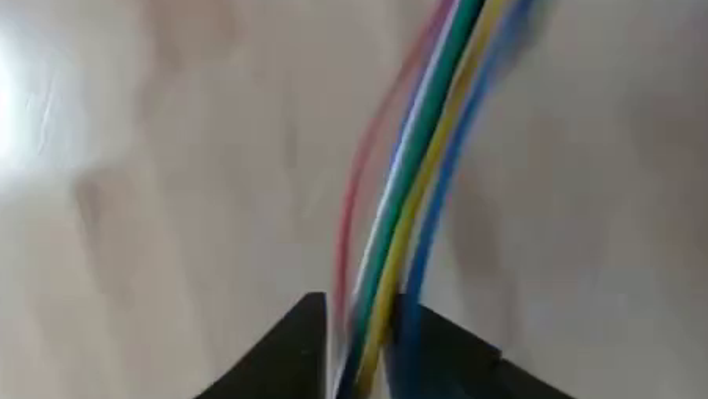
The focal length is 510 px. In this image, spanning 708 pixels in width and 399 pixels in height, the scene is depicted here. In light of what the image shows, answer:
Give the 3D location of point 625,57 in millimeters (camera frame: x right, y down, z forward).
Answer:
(60, -31, 121)

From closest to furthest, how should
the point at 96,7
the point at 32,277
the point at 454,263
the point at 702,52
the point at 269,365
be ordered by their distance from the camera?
the point at 269,365, the point at 702,52, the point at 454,263, the point at 96,7, the point at 32,277

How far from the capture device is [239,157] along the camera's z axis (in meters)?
0.157

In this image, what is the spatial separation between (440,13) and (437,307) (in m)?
0.077

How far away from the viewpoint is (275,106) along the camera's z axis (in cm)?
15.1

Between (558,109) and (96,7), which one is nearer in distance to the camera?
(558,109)

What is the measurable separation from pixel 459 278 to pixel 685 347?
0.176 ft

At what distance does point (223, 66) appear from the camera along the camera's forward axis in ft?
0.506

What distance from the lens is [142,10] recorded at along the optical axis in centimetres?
16.1

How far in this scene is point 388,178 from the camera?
0.142 m

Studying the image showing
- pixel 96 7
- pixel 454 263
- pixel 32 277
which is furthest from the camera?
pixel 32 277

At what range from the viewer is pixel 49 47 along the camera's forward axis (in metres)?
0.177

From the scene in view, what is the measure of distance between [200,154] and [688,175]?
0.429 feet

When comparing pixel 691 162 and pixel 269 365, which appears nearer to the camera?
pixel 269 365

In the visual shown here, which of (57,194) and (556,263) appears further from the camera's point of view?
(57,194)

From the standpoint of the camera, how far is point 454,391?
0.065 meters

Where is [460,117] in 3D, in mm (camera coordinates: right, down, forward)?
(27, -21, 133)

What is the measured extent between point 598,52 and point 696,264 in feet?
0.174

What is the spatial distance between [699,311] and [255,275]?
118 millimetres

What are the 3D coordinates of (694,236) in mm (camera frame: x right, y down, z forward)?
(76, 9, 121)

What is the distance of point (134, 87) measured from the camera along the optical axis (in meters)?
0.166

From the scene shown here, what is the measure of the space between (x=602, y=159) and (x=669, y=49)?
26mm

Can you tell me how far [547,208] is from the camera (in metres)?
0.130
